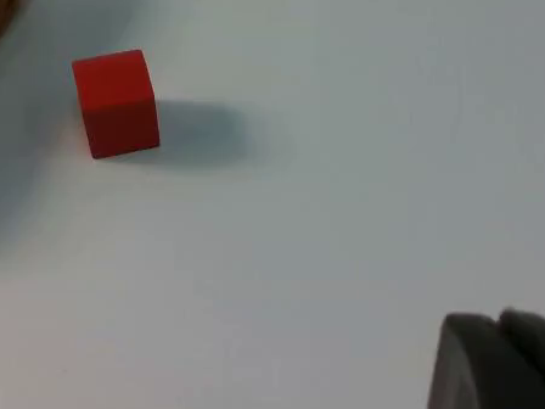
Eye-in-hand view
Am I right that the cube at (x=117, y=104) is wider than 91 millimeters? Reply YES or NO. NO
